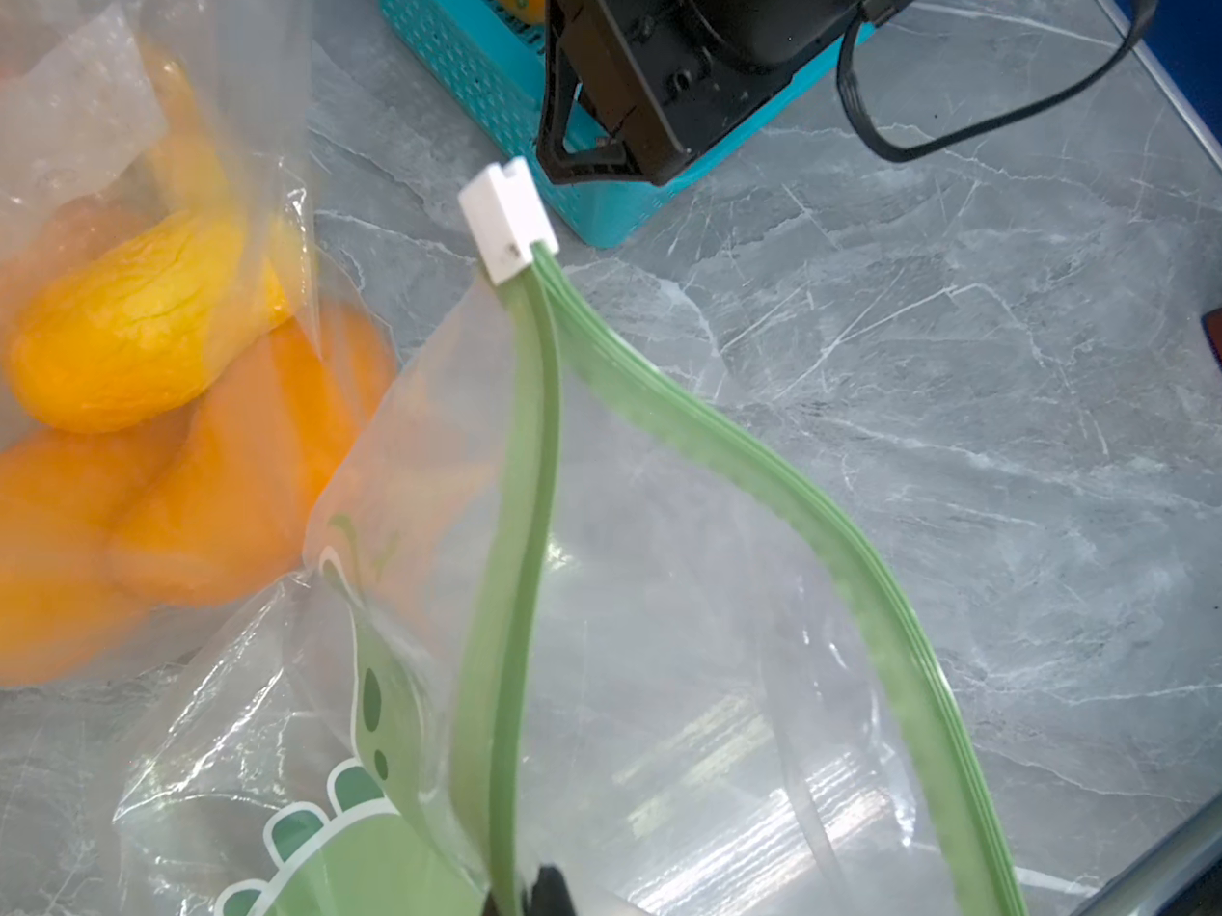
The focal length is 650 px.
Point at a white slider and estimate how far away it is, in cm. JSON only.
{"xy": [507, 219], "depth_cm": 11.2}
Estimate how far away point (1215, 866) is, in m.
0.343
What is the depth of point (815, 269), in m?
0.383
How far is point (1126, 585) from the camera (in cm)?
36.6
